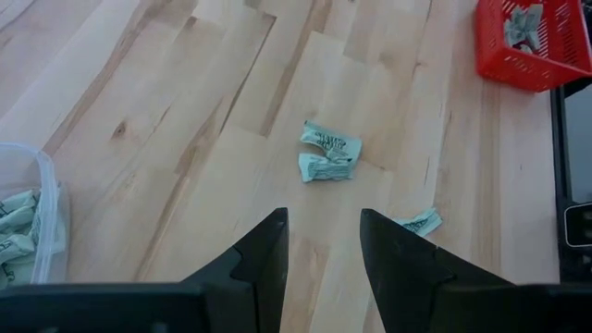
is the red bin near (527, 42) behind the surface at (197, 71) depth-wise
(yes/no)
yes
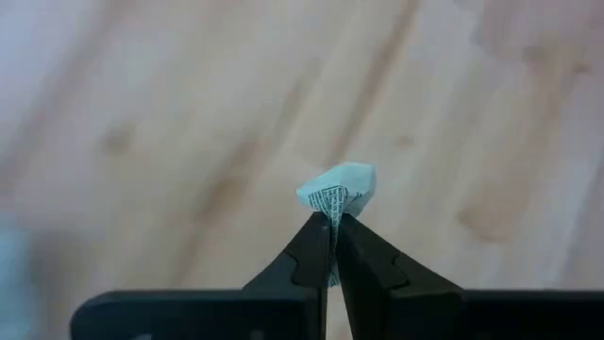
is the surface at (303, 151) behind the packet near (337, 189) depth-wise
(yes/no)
yes
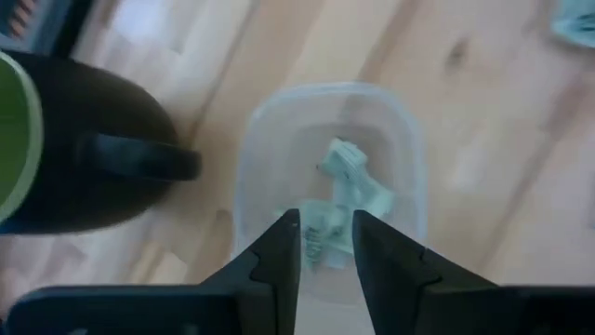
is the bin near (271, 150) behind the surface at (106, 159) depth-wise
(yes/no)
yes
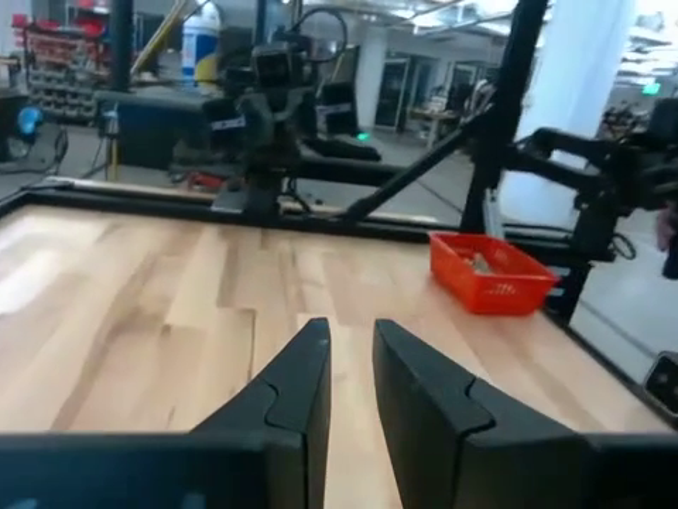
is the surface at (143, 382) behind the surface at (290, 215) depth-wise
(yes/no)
no
